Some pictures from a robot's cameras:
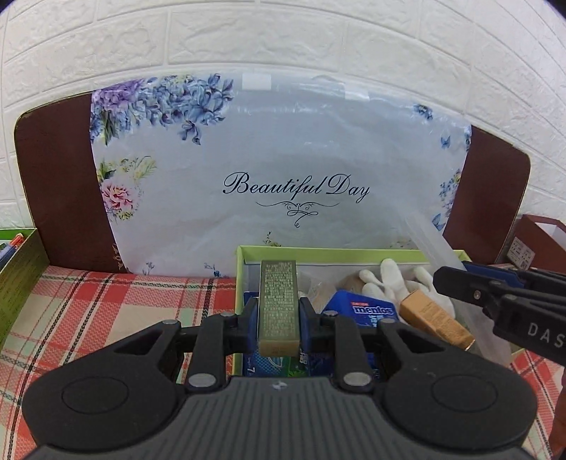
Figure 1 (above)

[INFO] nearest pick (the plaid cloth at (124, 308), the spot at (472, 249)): the plaid cloth at (124, 308)
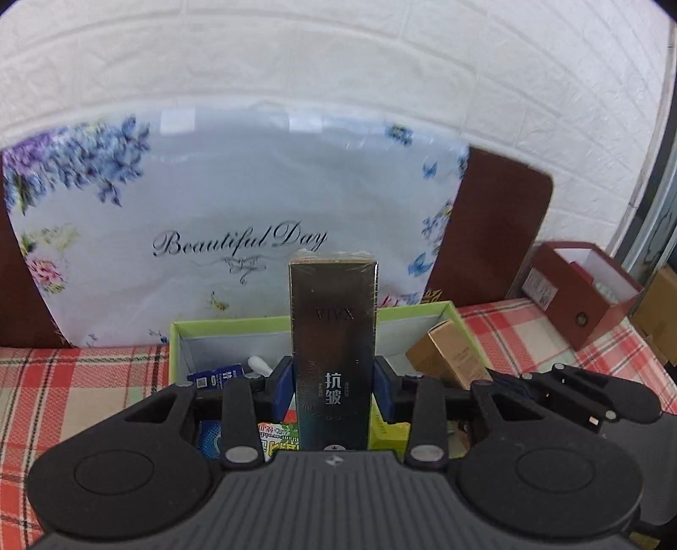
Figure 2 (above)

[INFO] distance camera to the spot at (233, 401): 8.4 cm
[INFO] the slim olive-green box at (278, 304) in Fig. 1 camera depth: 13.3 cm
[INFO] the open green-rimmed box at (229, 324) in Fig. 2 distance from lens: 25.4 cm
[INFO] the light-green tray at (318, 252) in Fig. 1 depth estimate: 25.7 cm
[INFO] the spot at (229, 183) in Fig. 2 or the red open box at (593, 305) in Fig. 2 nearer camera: the spot at (229, 183) in Fig. 2
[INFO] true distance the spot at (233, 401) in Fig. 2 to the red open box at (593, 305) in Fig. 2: 53.1 cm
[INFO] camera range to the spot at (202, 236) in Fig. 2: 26.8 cm
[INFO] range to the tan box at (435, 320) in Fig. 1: 19.1 cm
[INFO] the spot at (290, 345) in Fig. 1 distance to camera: 11.7 cm
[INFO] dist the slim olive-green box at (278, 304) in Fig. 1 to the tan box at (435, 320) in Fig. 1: 15.3 cm
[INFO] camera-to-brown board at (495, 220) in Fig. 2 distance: 38.0 cm
